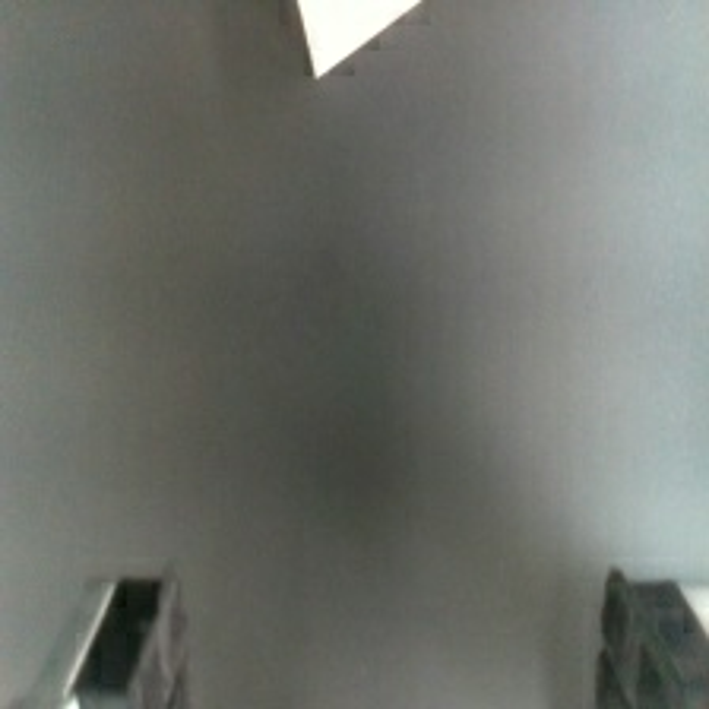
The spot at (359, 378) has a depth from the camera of 5.5 inches.
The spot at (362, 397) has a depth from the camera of 5.6 inches.
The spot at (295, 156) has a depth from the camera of 5.3 inches.
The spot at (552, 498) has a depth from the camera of 5.7 inches.
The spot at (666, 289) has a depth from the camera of 5.6 inches.
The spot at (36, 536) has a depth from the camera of 5.6 inches.
